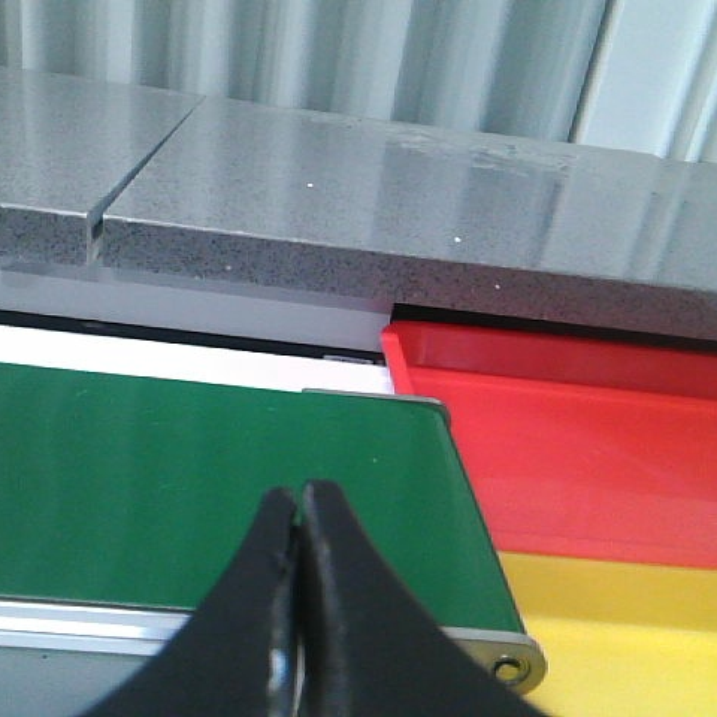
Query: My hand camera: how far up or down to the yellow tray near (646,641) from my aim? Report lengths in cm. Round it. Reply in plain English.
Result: The up/down offset of the yellow tray near (646,641) from the tool axis, in the gripper's frame, is 18 cm down.
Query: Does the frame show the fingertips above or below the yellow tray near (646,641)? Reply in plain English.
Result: The fingertips appear above the yellow tray near (646,641) in the frame.
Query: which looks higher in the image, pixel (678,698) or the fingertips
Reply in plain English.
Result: In the image, the fingertips appear higher than pixel (678,698).
